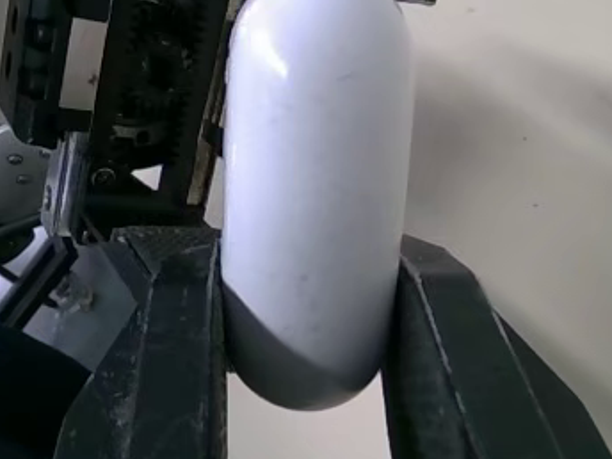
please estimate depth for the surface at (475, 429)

0.064 m

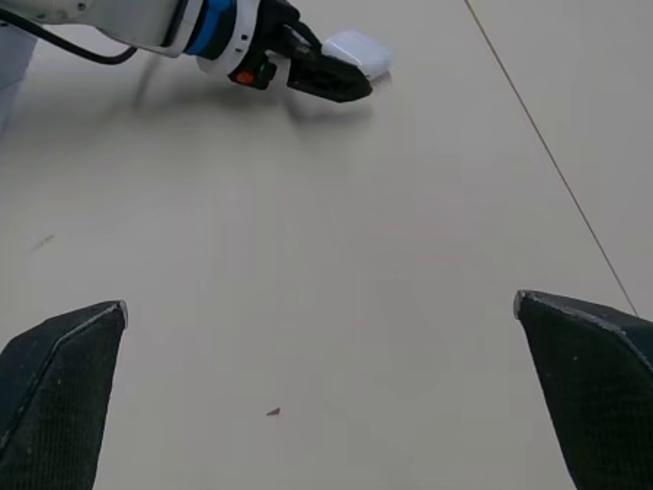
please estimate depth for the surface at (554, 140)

0.453 m

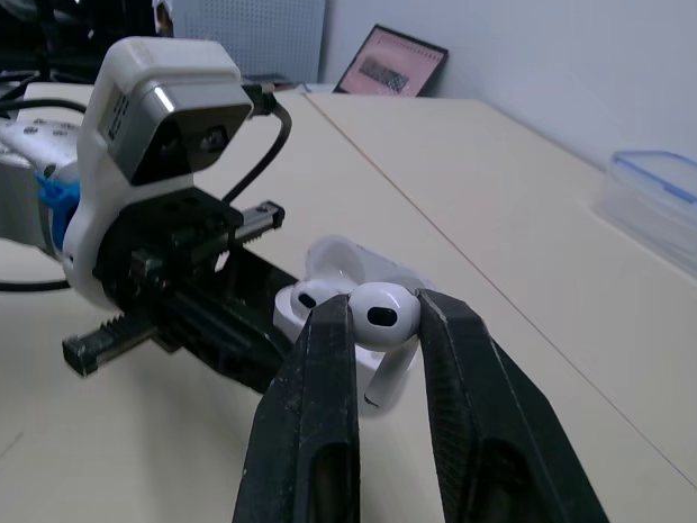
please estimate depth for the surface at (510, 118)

0.841 m

